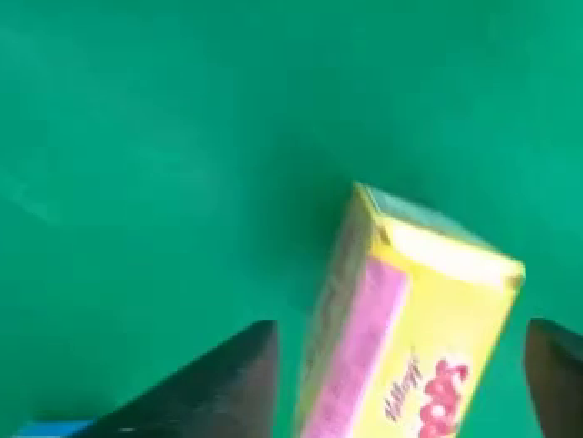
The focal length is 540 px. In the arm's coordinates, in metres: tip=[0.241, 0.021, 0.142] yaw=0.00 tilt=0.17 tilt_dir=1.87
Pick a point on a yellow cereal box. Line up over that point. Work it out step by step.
Yellow cereal box: pixel (423, 285)
Where the gripper would land: (412, 317)
Gap right in the picture ≈ 0.002 m
Gap up in the picture ≈ 0.008 m
Picture right, in the arm's axes = (cos(yaw), sin(yaw)) = (cos(0.00), sin(0.00)) = (1.000, 0.000)
Picture up, in the arm's axes = (-sin(yaw), cos(yaw)) = (0.000, 1.000)
Move = gap right × picture right + gap up × picture up = 0.002 × (1.000, 0.000) + 0.008 × (0.000, 1.000) = (0.002, 0.008) m
Goal = tip + move = (0.241, 0.021) + (0.002, 0.008) = (0.243, 0.029) m
Distance to move = √(0.002² + 0.008²) = 0.008 m
Already lined up (within 0.02 m)? 0.008 < 0.02, so yes
